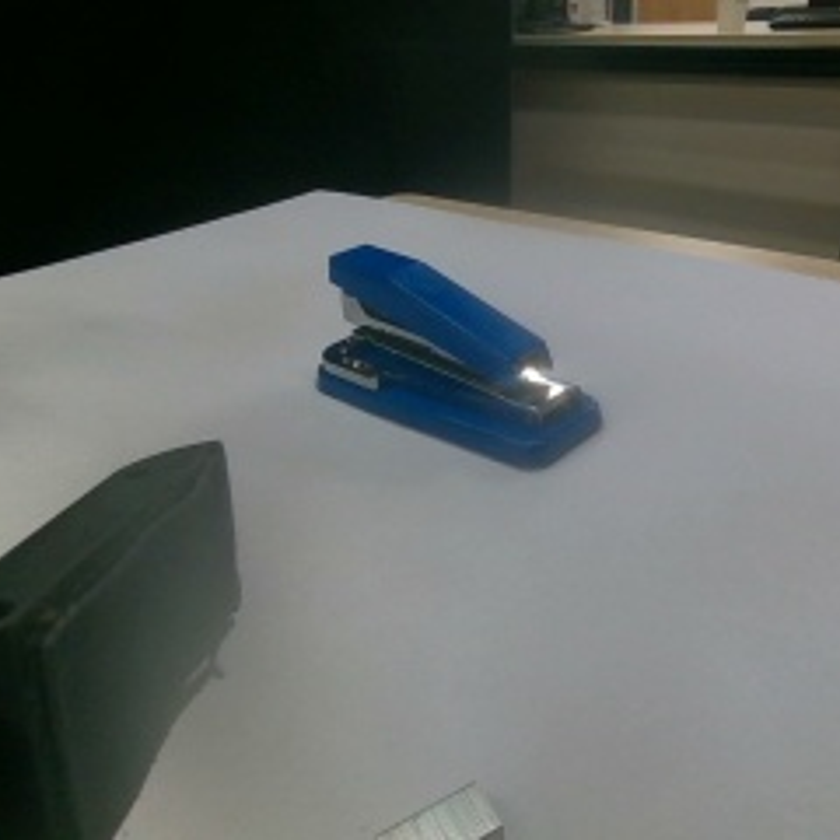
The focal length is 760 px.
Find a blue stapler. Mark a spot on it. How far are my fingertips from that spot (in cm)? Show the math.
Where the fingertips would meet: pixel (577, 463), depth ≈ 11.2 cm
Blue stapler: pixel (439, 365), depth ≈ 31.6 cm
Forward = object depth − fingertip depth = 31.6 − 11.2 = 20.4 cm
Right of the fingertips ≈ -4.1 cm
Down from the fingertips ≈ -2.9 cm
Straight-line distance = √(forward² + right² + down²) = √(20.4² + (-4.1)² + (-2.9)²) = 21.0 cm
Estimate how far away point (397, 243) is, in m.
0.56
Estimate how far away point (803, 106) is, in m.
1.41
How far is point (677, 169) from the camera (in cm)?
158.0
